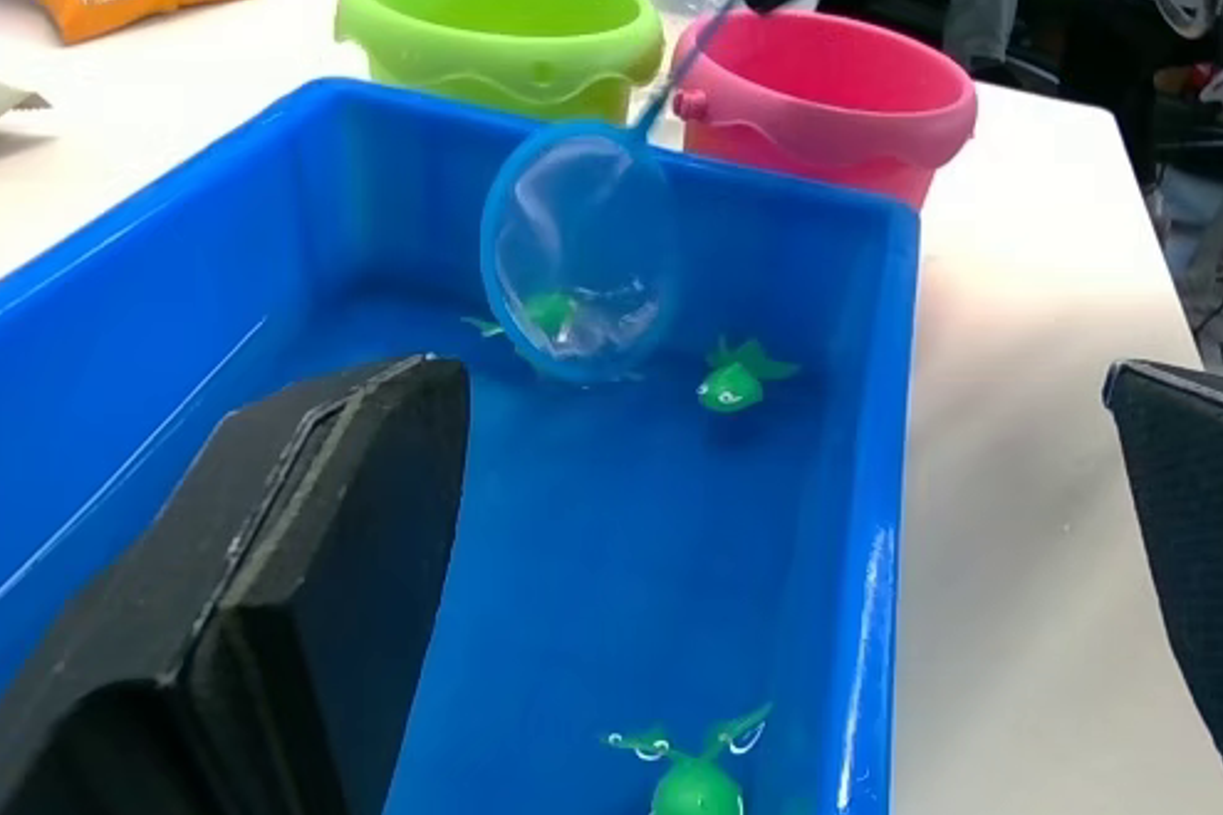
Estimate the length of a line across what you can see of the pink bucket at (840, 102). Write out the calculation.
Real size ≈ 9.9 cm
Opposite edges: (693, 67), (972, 135)
Apparent size = √((972 − 693)² + (135 − 67)²) = 287 px
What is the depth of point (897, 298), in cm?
25.1
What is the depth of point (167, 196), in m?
0.234
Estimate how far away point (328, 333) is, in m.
0.312
